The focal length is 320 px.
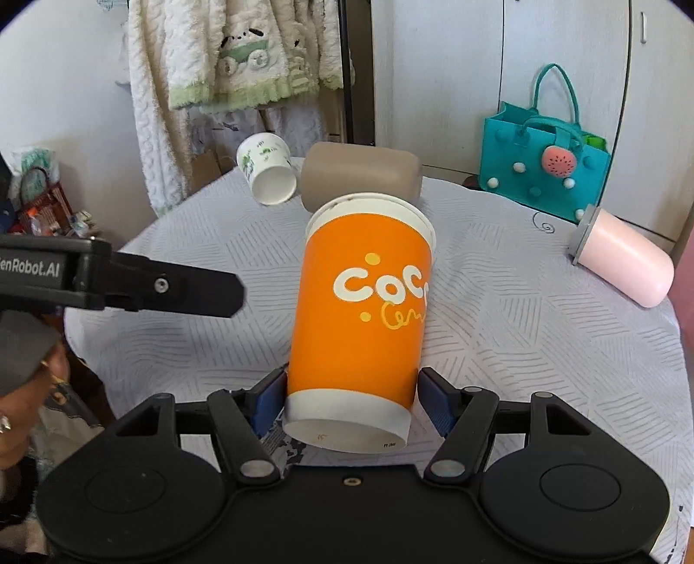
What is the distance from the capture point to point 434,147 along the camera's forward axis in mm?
820

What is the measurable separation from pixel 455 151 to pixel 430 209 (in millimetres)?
613

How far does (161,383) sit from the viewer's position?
0.187 meters

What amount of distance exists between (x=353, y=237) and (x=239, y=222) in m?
0.238

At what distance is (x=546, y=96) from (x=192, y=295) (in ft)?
2.926

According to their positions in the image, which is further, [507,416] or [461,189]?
[461,189]

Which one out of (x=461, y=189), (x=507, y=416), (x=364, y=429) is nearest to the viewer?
(x=507, y=416)

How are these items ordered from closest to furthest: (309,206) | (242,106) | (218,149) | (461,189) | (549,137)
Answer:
(309,206), (461,189), (549,137), (242,106), (218,149)

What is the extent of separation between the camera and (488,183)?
66.5 centimetres

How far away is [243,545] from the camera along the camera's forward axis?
0.038 m

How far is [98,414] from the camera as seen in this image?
695mm

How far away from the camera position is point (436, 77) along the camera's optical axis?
2.223ft

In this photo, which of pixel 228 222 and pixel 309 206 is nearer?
pixel 309 206

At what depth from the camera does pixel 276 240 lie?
0.970 ft

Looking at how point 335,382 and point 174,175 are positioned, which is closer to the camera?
point 335,382

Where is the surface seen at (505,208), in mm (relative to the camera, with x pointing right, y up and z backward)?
(181, 109, -332)

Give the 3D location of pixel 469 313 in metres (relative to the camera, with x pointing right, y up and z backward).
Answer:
(0.087, -0.008, -0.223)

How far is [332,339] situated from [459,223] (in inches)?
9.67

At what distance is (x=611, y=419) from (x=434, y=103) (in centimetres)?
84.7

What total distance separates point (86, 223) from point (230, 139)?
67.5 centimetres

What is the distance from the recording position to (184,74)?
0.457 meters

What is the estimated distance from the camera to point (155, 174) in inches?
29.57

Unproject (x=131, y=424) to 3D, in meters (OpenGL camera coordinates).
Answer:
(-0.058, -0.033, -0.067)
